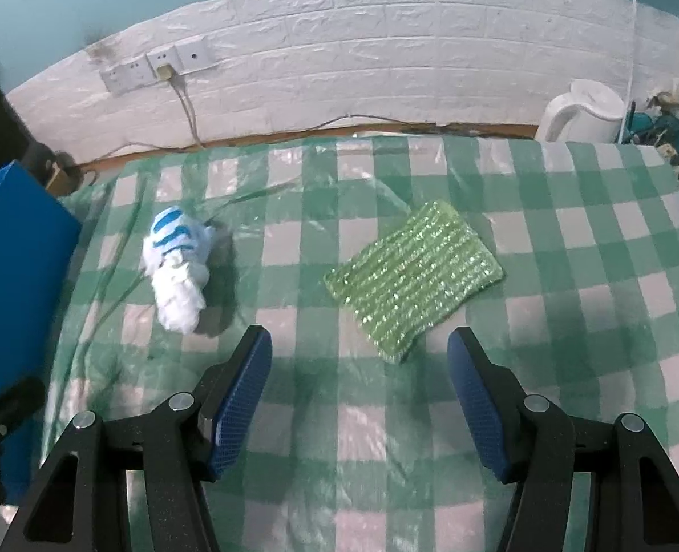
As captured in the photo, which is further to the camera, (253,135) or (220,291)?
(253,135)

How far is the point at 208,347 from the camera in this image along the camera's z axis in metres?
0.242

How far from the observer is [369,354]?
229 mm

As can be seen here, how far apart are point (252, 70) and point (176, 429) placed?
0.777 meters

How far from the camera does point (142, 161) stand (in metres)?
0.310

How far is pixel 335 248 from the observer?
263 millimetres

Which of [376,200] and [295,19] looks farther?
[295,19]

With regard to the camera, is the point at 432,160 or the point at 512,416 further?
the point at 432,160

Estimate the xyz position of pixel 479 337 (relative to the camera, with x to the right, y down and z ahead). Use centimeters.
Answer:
(9.3, 4.3, 22.2)

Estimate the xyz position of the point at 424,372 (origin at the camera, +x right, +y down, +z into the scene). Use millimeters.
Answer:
(54, 63, 219)

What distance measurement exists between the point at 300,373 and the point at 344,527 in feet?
0.351

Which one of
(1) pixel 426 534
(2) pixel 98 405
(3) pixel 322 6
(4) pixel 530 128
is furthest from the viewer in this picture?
(4) pixel 530 128

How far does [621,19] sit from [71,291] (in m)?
0.981

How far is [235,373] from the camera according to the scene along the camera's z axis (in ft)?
0.300

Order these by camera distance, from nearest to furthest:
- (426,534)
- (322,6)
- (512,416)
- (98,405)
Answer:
1. (512,416)
2. (426,534)
3. (98,405)
4. (322,6)

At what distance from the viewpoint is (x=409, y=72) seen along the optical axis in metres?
0.639

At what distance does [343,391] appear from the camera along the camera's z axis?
0.724 ft

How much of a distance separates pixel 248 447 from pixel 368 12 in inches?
27.06

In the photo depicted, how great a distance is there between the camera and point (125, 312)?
25.3 centimetres

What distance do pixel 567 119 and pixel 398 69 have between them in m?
0.357

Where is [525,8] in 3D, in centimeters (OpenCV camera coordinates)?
(34.5, -49.5, 45.0)

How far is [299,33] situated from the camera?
1.892 feet

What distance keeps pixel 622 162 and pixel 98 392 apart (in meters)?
0.493
